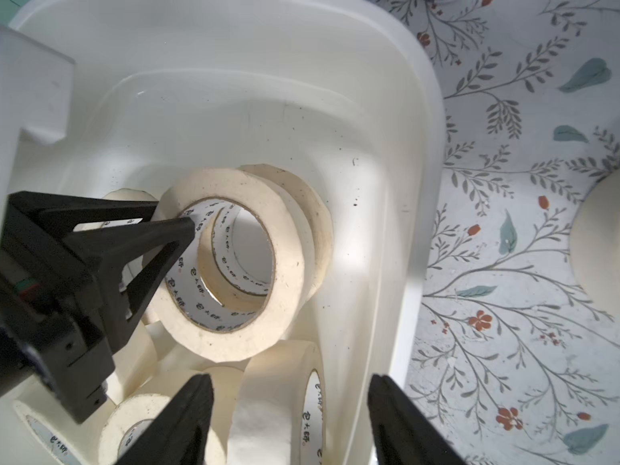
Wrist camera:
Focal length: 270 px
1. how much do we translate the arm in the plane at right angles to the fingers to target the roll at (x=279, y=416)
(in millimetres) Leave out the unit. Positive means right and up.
[-8, -60]
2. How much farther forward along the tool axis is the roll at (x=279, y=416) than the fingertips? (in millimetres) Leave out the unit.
28
